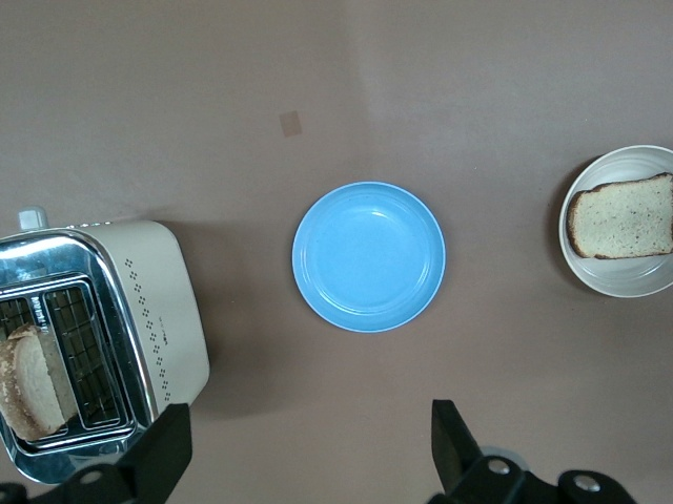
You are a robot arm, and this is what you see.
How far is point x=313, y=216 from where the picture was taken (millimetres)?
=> Its depth is about 528mm.
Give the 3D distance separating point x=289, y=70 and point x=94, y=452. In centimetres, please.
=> About 48.0cm apart.
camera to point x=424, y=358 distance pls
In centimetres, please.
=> I'd say 57.3cm.
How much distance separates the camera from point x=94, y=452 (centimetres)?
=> Approximately 39.2cm.
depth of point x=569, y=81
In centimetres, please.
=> I'd estimate 52.3cm.
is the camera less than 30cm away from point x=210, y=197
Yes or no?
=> no
